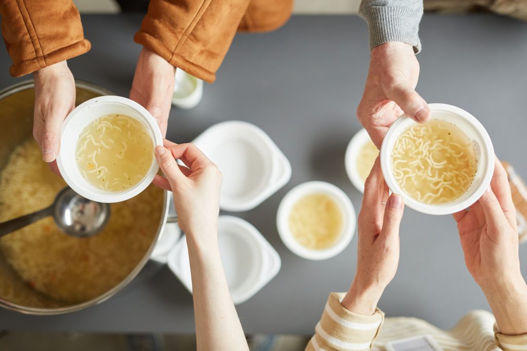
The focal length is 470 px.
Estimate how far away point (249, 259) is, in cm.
70.9
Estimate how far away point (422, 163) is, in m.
0.543
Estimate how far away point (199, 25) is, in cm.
57.1
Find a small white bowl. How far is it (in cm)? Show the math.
Position in the image: (480, 154)
Edges: (380, 163), (493, 154)
Size in the image = sqrt((493 - 380)**2 + (163 - 154)**2) = 113 px
True size ~ 12.2 cm
Depth = focal length * true size / size in the image = 470 * 12.2 / 113 = 50.7 cm
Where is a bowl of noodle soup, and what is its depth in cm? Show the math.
Position in the image: (438, 160)
Edges: (381, 163), (494, 156)
Size in the image = sqrt((494 - 381)**2 + (163 - 156)**2) = 113 px
True size ~ 12.8 cm
Depth = focal length * true size / size in the image = 470 * 12.8 / 113 = 53.2 cm
